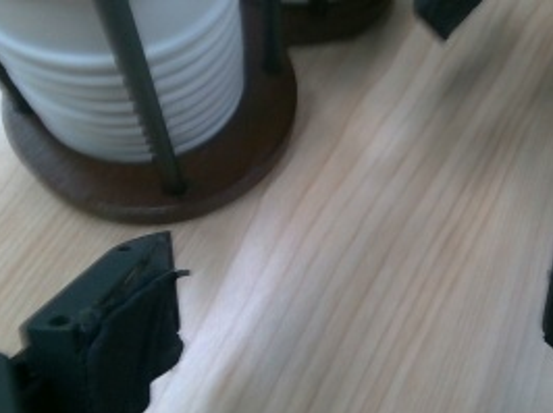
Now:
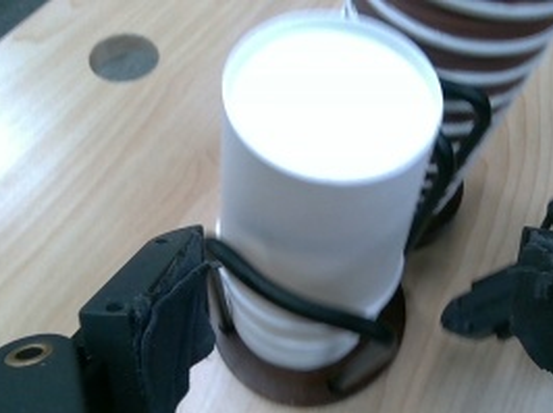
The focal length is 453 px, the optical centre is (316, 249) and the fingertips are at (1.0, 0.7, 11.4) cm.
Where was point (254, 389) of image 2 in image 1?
[57, 189]
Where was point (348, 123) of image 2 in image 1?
out of view
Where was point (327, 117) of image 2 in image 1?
out of view
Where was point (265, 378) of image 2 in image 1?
[67, 175]
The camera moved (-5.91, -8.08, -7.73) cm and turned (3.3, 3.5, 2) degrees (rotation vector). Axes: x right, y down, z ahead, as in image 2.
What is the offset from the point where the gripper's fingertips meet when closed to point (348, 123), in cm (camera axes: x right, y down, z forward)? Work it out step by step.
Match in image 1: out of view, so can't triangulate
Estimated depth ≈ 12.5 cm
Right of the camera = (x − centre x) × depth ÷ focal length = (348 − 316) × 12.5 ÷ 453 = 0.9 cm
Down from the camera = (y − centre y) × depth ÷ focal length = (123 − 249) × 12.5 ÷ 453 = -3.5 cm
From the fingertips = (right, down, depth) − fingertips = (0.9, -3.5, 12.5) − (1.0, 0.7, 11.4) = (-0.1, -4.2, 1.1) cm
Would closing now pinch that exact spot? no
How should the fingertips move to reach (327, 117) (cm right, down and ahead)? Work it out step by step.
Match in image 1: out of view, so can't triangulate
Estimated depth ≈ 12.5 cm
Right of the camera = (x − centre x) × depth ÷ focal length = (327 − 316) × 12.5 ÷ 453 = 0.3 cm
Down from the camera = (y − centre y) × depth ÷ focal length = (117 − 249) × 12.5 ÷ 453 = -3.6 cm
From the fingertips = (right, down, depth) − fingertips = (0.3, -3.6, 12.5) − (1.0, 0.7, 11.4) = (-0.7, -4.3, 1.1) cm
Would closing now pinch that exact spot? no
